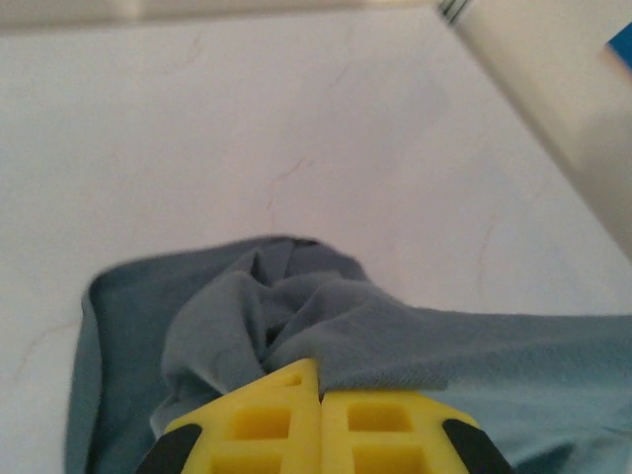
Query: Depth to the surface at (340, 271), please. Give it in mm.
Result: 367 millimetres
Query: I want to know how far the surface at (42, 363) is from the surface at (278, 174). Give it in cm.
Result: 25.7 centimetres
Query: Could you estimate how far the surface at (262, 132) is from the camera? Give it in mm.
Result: 421 millimetres
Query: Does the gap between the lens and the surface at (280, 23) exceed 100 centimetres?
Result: no
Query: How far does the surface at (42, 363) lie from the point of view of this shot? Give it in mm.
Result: 268 millimetres
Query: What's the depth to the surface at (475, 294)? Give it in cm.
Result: 43.6 centimetres
